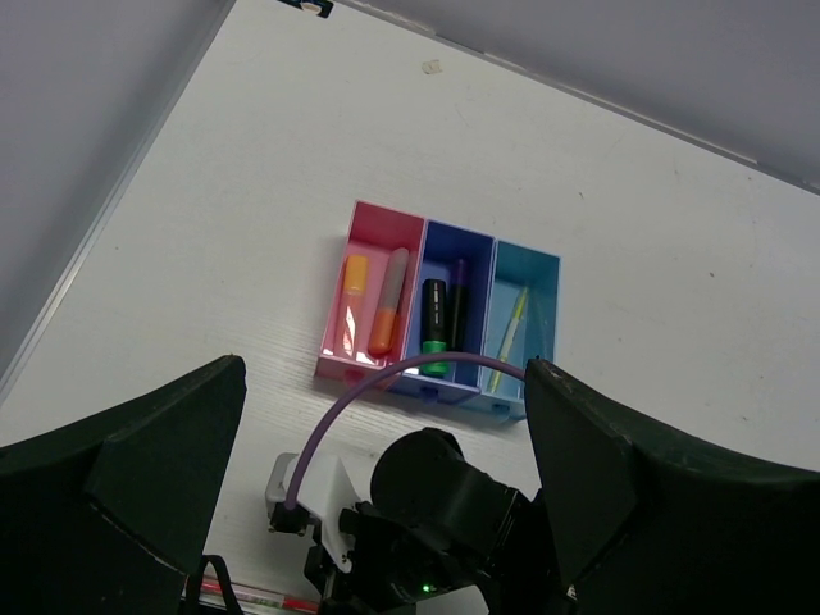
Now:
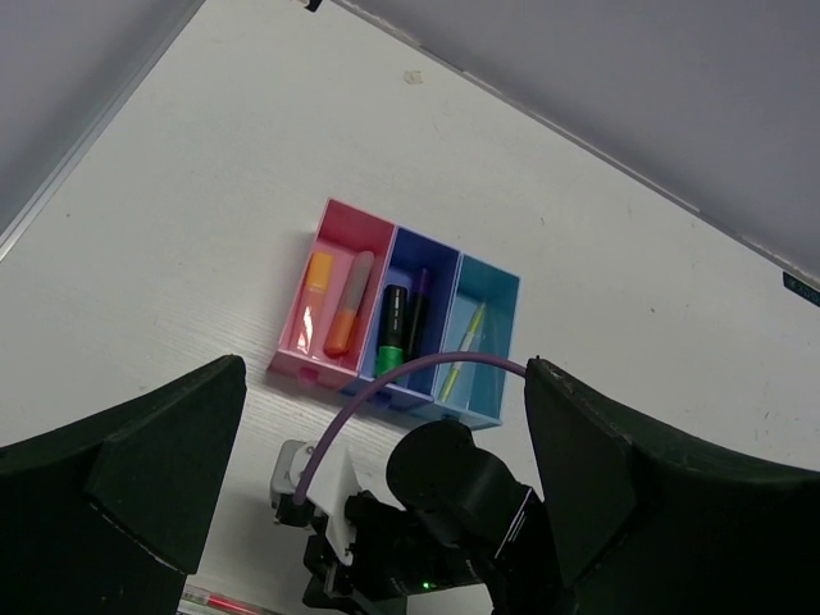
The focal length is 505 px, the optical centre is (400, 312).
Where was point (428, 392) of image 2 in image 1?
[474, 384]
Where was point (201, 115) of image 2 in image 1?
[228, 136]
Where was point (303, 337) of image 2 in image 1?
[347, 340]
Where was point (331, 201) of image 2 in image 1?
[358, 204]
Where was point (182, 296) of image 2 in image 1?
[227, 312]
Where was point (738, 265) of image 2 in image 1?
[808, 215]
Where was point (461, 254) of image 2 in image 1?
[496, 240]
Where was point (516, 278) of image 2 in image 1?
[556, 258]
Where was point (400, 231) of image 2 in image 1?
[430, 224]
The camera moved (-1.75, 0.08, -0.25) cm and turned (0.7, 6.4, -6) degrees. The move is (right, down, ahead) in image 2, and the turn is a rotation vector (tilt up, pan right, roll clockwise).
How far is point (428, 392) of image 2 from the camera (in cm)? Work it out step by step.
In image 1: (474, 384)
Lens distortion: small
With the camera's turn undone = (474, 384) rotated by (-0.7, -6.4, 6) degrees = (409, 394)
Shift in x = 409 - 428 = -19 px
Pixels from centre = 409 - 400 = 9 px
Depth = (focal length * move right - pixels from centre * move ahead) / shift = (505 * (-1.75) - 9 * (-0.25)) / (-19) = (-883.75 - (-2.25)) / (-19) = -881.5 / (-19) = 46.4 cm
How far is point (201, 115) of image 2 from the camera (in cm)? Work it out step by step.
In image 1: (228, 136)
Lens distortion: small
With the camera's turn undone = (228, 136) rotated by (-0.7, -6.4, 6) degrees = (184, 115)
Shift in x = 184 - 201 = -17 px
Pixels from centre = 184 - 400 = -216 px
Depth = (focal length * move right - pixels from centre * move ahead) / shift = (505 * (-1.75) - (-216) * (-0.25)) / (-17) = (-883.75 - 54) / (-17) = -937.75 / (-17) = 55.2 cm
